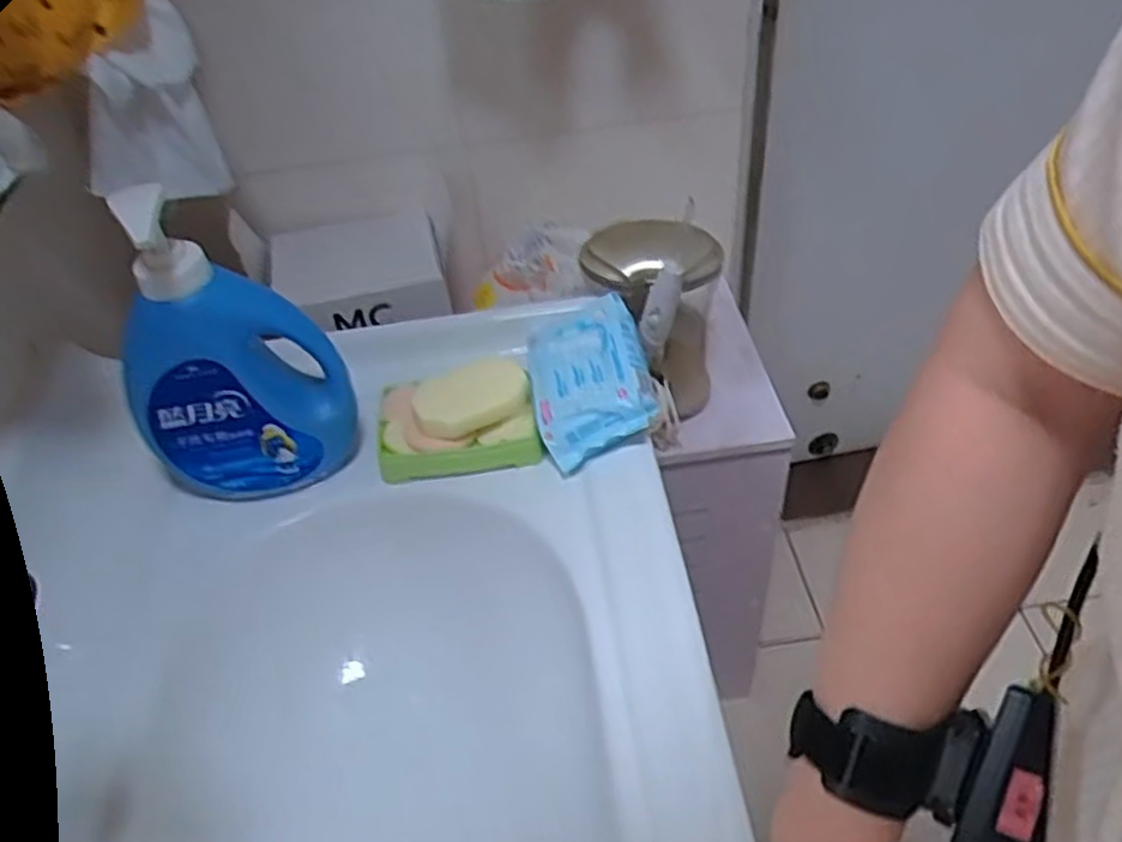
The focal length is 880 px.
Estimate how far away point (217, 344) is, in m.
0.570
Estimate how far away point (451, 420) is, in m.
0.664
